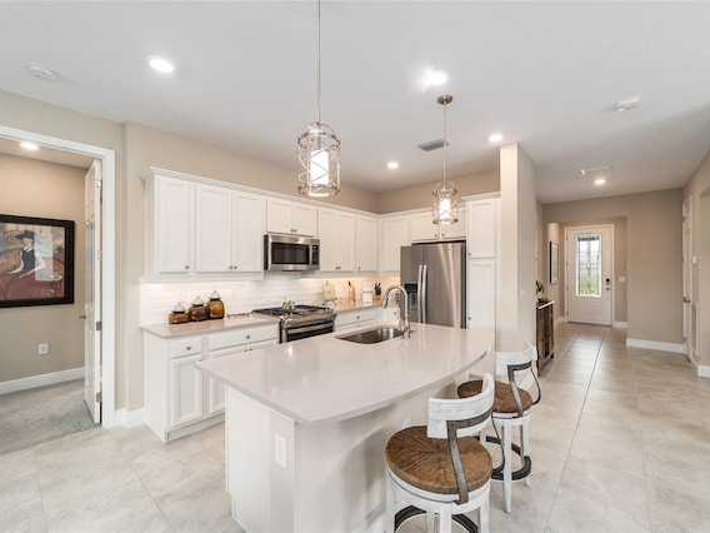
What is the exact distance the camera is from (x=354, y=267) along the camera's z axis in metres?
5.11

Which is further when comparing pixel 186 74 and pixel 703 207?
pixel 703 207

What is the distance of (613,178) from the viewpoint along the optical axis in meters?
5.13

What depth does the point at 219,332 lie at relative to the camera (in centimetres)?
313

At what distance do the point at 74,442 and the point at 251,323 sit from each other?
1.71 meters

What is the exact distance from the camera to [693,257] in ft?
15.9

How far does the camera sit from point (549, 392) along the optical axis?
393 cm

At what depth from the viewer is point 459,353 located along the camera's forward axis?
214 centimetres

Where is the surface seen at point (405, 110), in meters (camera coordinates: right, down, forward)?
(0.45, -1.39, 2.97)

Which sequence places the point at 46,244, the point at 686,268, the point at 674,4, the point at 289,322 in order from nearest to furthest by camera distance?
the point at 674,4, the point at 289,322, the point at 46,244, the point at 686,268

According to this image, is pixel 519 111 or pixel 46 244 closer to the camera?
pixel 519 111

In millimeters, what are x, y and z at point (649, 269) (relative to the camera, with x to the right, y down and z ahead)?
(5383, 57, 5985)

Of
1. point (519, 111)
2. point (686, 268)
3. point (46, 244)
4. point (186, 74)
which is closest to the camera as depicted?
point (186, 74)

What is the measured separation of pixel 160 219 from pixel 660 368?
680cm

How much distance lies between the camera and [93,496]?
7.30 feet

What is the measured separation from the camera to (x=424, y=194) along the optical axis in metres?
5.53

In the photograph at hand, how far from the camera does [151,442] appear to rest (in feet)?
9.51

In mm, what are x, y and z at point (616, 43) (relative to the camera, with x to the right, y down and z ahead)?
(1631, -1388, 2042)

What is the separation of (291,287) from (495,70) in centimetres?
335

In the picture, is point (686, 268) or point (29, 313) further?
point (686, 268)

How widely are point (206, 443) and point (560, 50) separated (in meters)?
3.95

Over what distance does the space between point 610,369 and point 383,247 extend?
3783mm

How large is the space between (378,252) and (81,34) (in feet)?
13.7
